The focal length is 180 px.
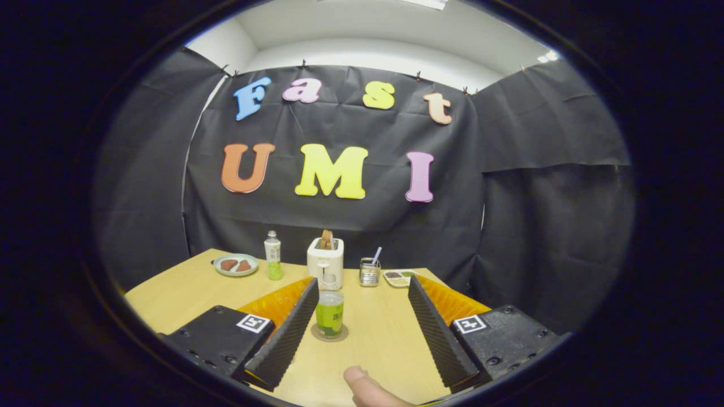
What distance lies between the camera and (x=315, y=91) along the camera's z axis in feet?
2.696

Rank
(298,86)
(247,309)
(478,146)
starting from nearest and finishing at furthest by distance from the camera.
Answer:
(247,309) < (298,86) < (478,146)

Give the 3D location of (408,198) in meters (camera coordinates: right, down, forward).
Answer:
(0.212, -0.052, 0.929)

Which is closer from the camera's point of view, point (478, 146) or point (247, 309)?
point (247, 309)

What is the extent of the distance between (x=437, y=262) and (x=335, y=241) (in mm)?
617

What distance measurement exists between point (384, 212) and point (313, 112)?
73.7 centimetres

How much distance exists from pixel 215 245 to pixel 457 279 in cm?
150.3

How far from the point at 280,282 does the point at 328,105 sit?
40.43 inches

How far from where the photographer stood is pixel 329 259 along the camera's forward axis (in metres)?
0.584

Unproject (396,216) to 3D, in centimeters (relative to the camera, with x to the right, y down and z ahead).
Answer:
(14.8, 5.2, 92.1)

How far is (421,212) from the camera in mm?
951

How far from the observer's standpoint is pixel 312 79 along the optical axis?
810 mm

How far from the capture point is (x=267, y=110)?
785mm

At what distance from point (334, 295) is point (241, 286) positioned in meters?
0.429

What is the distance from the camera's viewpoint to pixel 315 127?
84.7cm

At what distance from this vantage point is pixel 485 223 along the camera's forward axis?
3.123ft

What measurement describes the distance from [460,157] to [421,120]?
0.355 meters

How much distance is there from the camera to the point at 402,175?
3.019 feet

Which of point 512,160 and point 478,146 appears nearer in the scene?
point 512,160

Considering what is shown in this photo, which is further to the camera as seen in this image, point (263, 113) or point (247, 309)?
point (263, 113)

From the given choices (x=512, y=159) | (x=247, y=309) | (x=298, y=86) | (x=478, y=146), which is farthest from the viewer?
(x=478, y=146)

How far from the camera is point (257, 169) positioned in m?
0.799

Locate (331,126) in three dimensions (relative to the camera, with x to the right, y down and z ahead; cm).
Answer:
(-18.7, -48.9, 86.6)
